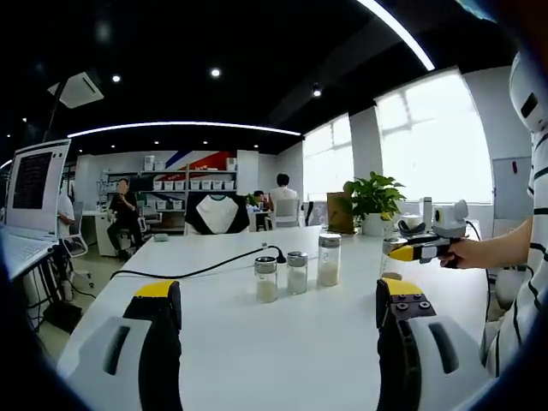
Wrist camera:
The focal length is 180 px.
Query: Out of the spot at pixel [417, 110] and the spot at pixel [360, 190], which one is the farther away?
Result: spot at pixel [417, 110]
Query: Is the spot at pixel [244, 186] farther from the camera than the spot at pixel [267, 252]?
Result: yes
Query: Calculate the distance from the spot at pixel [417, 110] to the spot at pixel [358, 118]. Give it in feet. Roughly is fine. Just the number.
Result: 4
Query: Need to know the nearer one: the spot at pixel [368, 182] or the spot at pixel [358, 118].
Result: spot at pixel [368, 182]
